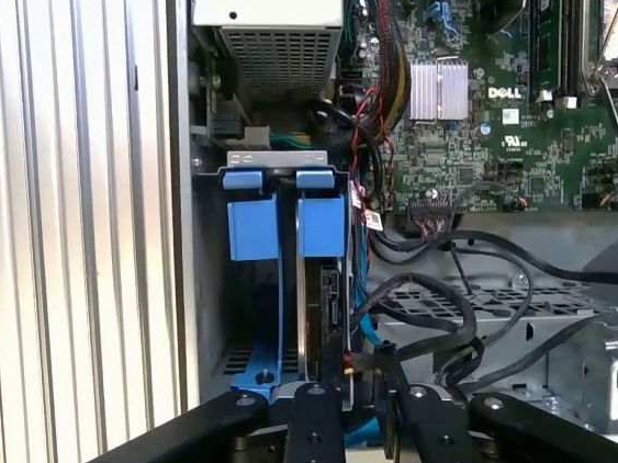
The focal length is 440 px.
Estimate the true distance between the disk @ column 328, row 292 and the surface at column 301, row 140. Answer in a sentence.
The disk @ column 328, row 292 and the surface at column 301, row 140 are 10.6 cm apart.
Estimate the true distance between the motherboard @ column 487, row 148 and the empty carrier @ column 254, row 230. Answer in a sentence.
The motherboard @ column 487, row 148 and the empty carrier @ column 254, row 230 are 22.3 cm apart.
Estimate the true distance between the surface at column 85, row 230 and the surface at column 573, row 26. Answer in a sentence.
The surface at column 85, row 230 and the surface at column 573, row 26 are 40.1 cm apart.
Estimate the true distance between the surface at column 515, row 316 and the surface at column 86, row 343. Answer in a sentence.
The surface at column 515, row 316 and the surface at column 86, row 343 are 31.5 cm apart.
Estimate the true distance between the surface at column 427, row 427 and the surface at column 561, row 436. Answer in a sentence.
The surface at column 427, row 427 and the surface at column 561, row 436 are 2.6 cm apart.
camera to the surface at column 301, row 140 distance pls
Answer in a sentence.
The surface at column 301, row 140 sits 26.6 cm from the camera.
